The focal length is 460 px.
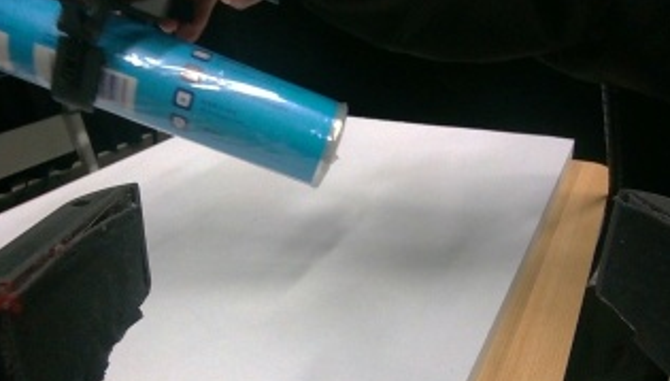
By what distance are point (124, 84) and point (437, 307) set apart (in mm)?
244

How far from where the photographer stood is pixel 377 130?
62.2 centimetres

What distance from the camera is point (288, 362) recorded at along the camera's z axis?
10.98 inches

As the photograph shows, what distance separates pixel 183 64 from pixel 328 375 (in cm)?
20.3

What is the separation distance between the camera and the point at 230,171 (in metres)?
0.54

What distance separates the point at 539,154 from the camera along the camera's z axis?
50.9 cm

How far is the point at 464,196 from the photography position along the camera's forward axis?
1.448 feet

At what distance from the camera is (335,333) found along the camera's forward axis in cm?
29.8

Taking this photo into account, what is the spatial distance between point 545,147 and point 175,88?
0.42 metres

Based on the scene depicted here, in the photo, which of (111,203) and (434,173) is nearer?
(111,203)

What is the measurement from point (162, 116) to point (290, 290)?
0.15 metres

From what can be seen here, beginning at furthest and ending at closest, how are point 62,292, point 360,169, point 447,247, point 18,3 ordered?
point 360,169, point 447,247, point 18,3, point 62,292

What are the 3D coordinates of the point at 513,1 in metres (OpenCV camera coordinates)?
(0.098, -0.103, 0.251)

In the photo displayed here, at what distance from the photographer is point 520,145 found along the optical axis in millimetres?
538

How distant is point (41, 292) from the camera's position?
0.199ft

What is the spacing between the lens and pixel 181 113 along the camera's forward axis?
0.28 metres

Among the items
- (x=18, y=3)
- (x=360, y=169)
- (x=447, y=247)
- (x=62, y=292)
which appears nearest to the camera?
(x=62, y=292)

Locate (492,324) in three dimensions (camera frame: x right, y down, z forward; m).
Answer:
(0.100, 0.085, 0.293)

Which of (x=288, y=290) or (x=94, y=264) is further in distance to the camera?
(x=288, y=290)

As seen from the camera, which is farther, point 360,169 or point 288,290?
point 360,169

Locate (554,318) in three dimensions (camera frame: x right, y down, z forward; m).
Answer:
(0.141, 0.082, 0.298)

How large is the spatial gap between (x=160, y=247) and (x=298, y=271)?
135mm
